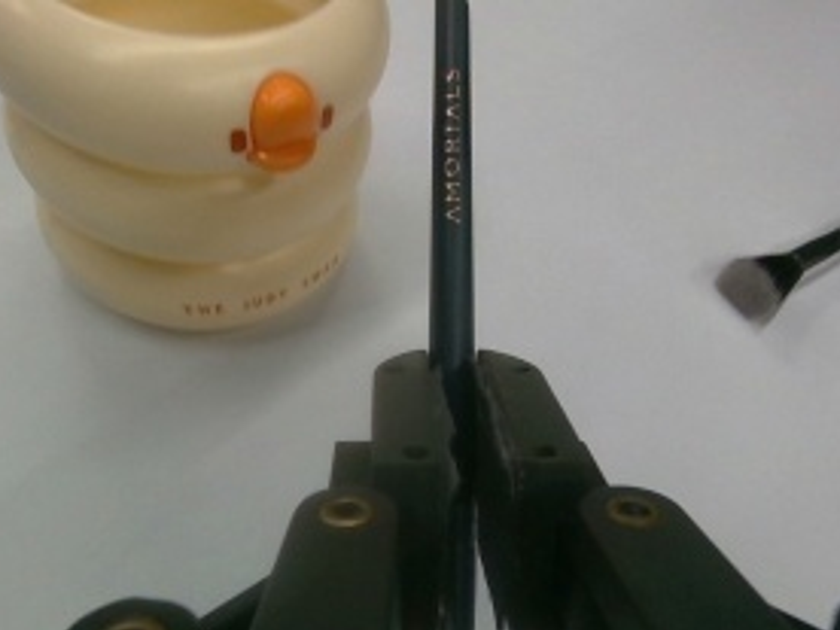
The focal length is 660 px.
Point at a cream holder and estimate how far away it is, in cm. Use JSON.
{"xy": [187, 156], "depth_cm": 15.0}
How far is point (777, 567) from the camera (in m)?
0.206
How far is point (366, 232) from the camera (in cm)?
25.2
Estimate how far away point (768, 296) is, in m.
0.253
